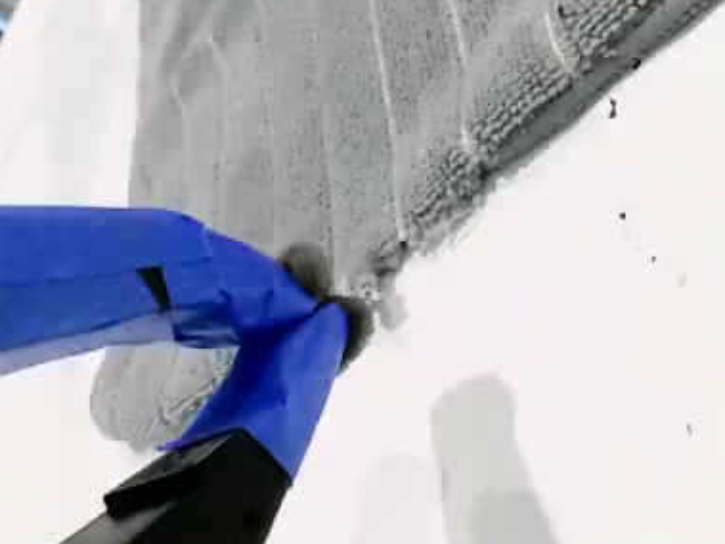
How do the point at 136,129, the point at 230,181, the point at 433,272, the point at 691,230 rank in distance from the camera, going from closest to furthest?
the point at 691,230 < the point at 433,272 < the point at 230,181 < the point at 136,129

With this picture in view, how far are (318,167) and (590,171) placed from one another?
8.9 cm

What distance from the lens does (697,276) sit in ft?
0.413

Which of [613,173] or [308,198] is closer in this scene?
[613,173]

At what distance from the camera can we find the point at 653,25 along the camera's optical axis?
0.140 meters

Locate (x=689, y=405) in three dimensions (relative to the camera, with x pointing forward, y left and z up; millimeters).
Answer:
(122, -46, -19)

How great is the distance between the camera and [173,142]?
1.034 feet

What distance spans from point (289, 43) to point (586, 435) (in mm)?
164

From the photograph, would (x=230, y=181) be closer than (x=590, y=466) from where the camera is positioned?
No

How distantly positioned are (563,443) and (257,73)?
17.2cm

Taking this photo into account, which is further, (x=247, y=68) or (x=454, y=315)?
(x=247, y=68)

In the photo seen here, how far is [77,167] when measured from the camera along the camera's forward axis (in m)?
0.422

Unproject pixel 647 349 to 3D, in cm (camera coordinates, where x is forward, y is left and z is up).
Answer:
(13.0, -4.3, -1.2)

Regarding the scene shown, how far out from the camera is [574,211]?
0.488ft

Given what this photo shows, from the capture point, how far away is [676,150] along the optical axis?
0.442 feet

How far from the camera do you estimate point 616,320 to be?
13.5 centimetres

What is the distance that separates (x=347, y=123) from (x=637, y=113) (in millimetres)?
89

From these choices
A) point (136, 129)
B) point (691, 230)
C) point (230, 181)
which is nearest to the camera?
point (691, 230)

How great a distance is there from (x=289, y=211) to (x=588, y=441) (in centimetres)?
11.5

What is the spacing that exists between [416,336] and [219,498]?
0.083 m

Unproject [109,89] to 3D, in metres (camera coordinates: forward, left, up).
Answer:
(0.417, 0.121, 0.088)

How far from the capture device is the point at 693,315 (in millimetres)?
125

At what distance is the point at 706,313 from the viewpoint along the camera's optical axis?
0.405 ft
